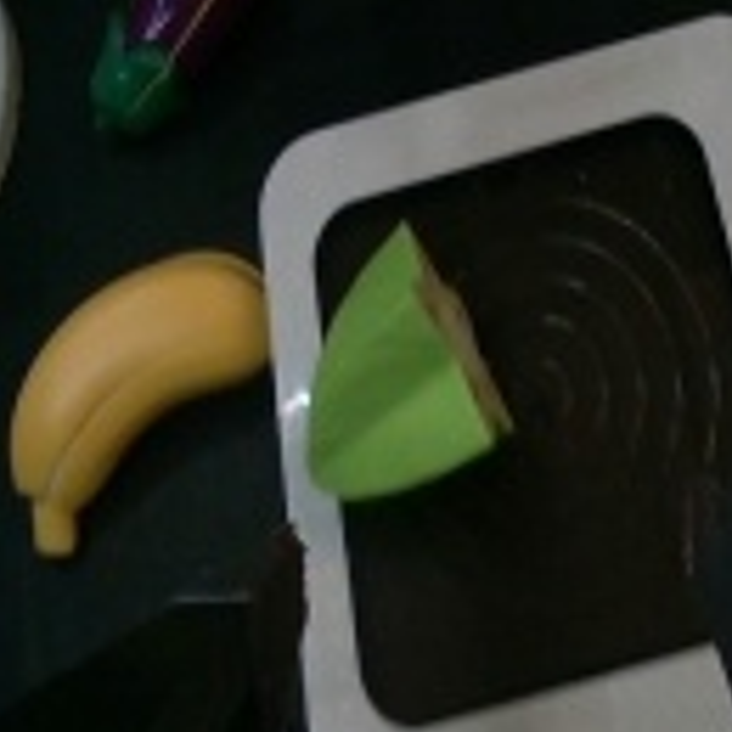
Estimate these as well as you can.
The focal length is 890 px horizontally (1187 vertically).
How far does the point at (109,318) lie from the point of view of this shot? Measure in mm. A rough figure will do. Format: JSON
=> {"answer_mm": 269}
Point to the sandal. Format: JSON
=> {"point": null}
